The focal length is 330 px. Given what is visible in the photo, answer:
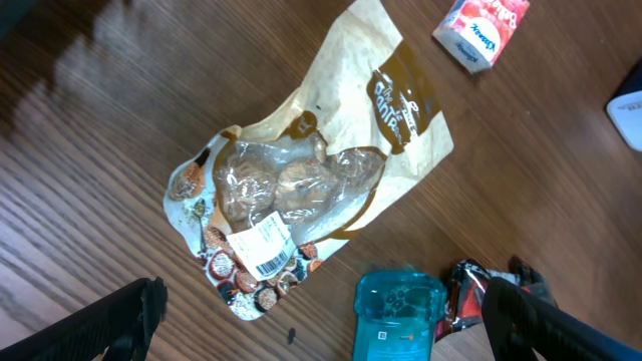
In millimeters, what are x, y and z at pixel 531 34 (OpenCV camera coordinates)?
(208, -146, 322)

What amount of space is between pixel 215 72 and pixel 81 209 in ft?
0.415

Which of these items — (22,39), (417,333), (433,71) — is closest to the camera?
(22,39)

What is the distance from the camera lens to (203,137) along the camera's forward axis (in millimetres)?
230

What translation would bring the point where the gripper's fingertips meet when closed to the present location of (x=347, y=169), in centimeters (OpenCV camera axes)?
(1.8, -4.2, 13.3)

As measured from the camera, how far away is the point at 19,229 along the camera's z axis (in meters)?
0.201

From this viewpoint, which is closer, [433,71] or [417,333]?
[417,333]

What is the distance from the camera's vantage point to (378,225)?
0.922 feet

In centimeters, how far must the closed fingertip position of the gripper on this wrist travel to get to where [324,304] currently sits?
18.8

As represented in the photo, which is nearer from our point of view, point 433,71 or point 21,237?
point 21,237

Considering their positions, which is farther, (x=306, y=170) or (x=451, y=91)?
(x=451, y=91)

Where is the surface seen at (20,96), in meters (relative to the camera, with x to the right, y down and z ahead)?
(-0.184, -0.051, 0.196)

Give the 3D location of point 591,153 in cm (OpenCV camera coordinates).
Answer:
(30.0, -3.1, 36.1)

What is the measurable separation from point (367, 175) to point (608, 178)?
32.4 centimetres

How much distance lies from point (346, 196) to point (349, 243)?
0.052 m

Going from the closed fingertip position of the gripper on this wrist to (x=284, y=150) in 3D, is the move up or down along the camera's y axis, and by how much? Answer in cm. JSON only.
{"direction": "up", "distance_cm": 5.4}

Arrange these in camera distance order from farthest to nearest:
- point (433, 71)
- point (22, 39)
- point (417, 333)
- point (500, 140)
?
point (500, 140) > point (433, 71) > point (417, 333) > point (22, 39)

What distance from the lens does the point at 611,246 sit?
38.2 centimetres

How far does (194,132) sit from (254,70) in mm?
63

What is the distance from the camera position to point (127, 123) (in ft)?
0.705

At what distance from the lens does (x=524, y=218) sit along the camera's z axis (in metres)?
0.334

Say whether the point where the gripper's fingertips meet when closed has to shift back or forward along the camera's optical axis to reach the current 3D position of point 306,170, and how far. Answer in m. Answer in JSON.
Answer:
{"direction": "forward", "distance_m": 0.125}

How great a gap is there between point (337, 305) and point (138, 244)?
16.0 cm

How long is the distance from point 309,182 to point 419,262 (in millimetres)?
144

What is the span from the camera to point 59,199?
0.677 feet

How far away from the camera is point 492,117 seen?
313 millimetres

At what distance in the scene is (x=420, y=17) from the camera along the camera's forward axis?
280mm
